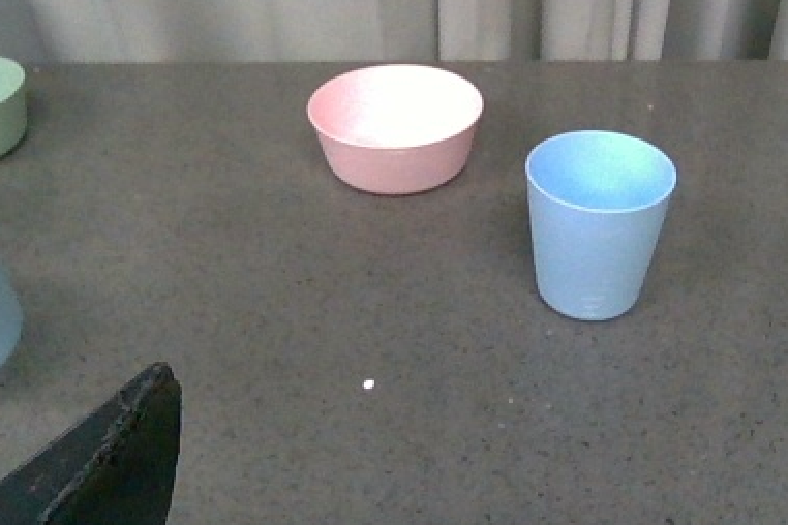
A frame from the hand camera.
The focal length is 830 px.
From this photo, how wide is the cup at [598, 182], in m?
0.066 m.
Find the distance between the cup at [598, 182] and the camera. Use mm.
473 mm.
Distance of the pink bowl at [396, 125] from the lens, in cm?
63.8 cm.
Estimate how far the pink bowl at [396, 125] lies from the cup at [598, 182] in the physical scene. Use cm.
21.3 cm.
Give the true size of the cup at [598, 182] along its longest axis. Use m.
0.106 m.
